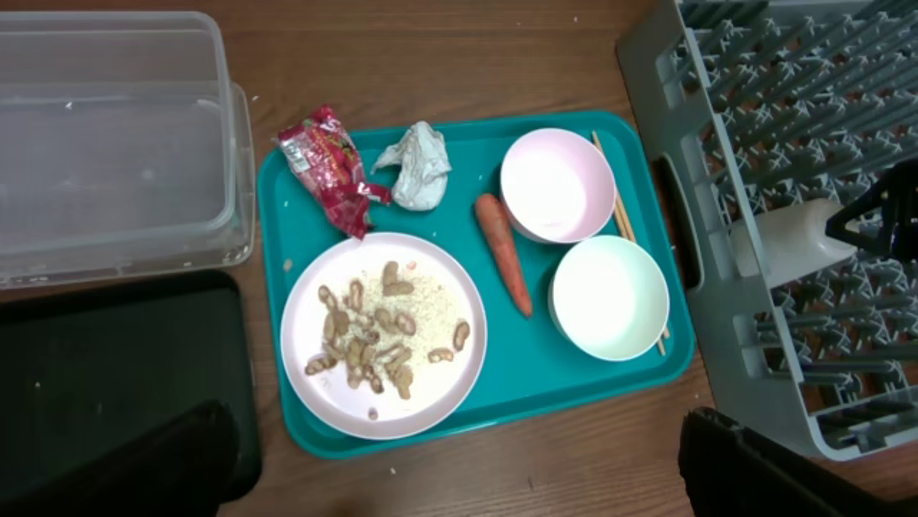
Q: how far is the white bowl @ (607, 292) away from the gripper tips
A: 398 mm
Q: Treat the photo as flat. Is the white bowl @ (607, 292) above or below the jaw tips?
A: above
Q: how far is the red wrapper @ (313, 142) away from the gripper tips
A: 397 mm
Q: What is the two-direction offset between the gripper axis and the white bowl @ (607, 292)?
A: right: 146 mm / down: 161 mm
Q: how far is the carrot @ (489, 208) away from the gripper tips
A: 376 mm
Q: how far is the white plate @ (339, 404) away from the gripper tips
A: 356 mm
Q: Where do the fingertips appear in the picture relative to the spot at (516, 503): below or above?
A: above
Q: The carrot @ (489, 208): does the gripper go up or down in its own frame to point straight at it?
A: down
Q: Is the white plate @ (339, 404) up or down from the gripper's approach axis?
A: down
